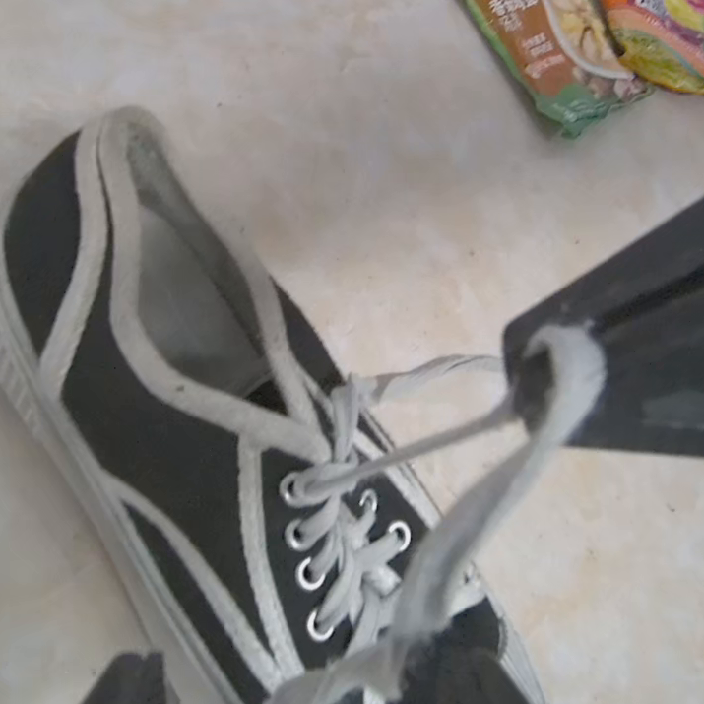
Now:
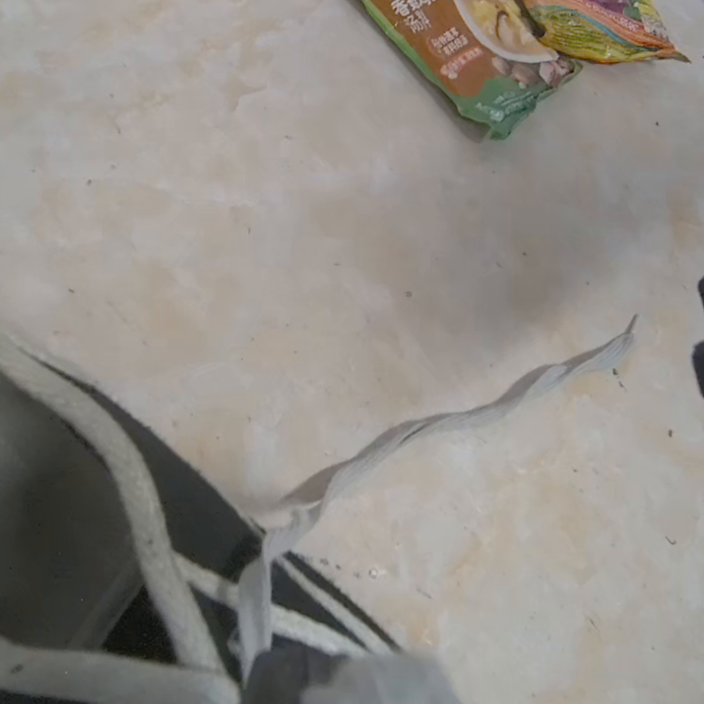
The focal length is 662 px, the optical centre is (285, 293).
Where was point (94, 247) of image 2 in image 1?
[217, 158]
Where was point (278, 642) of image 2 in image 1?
[358, 452]
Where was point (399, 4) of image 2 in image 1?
[496, 4]
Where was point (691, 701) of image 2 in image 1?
[668, 639]
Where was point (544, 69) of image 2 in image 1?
[618, 85]
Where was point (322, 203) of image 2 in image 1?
[407, 162]
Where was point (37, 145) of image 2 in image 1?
[181, 66]
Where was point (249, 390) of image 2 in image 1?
[330, 299]
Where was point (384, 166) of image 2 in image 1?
[463, 142]
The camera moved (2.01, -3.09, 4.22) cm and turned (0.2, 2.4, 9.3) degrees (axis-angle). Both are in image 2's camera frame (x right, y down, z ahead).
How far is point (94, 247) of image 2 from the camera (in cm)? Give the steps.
Match in image 1: (217, 158)
Lens distortion: small, but non-square pixels can throw off triangulation
Depth ~ 23.6 cm
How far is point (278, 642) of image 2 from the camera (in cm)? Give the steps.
Match in image 1: (358, 452)
Lens distortion: small, but non-square pixels can throw off triangulation
Depth ~ 14.9 cm
